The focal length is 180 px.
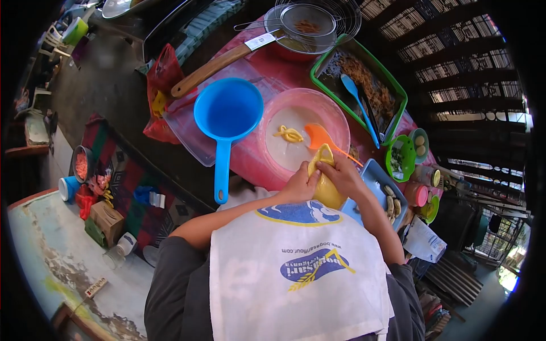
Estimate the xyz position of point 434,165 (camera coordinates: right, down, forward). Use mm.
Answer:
(813, -36, 579)

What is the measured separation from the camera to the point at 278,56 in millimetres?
449

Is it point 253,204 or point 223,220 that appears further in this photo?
point 253,204

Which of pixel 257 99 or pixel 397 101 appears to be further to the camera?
pixel 397 101

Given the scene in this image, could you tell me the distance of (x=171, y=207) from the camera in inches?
45.93

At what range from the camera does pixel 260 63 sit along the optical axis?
44.7cm

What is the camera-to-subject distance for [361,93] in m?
0.481

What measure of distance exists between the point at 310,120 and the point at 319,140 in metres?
0.064

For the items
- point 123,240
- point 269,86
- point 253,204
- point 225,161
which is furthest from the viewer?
point 123,240

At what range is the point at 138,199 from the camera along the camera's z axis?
1.090 meters

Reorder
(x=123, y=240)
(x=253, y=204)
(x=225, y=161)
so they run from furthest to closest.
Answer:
1. (x=123, y=240)
2. (x=225, y=161)
3. (x=253, y=204)

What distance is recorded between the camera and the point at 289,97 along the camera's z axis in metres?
0.408

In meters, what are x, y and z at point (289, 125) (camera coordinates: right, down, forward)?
(0.051, -0.132, 0.473)

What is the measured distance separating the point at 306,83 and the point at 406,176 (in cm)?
47.3

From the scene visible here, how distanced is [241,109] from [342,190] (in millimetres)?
276

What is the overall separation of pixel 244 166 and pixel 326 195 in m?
0.232

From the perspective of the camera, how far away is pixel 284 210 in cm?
23.6

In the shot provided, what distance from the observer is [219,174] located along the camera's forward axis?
12.44 inches

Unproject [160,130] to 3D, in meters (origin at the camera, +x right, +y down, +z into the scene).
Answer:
(-0.335, -0.128, 0.438)

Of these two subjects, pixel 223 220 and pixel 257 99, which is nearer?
pixel 223 220

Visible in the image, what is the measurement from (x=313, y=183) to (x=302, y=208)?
0.276ft

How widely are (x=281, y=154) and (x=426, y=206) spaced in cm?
71.9

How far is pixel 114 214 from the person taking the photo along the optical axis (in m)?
1.054
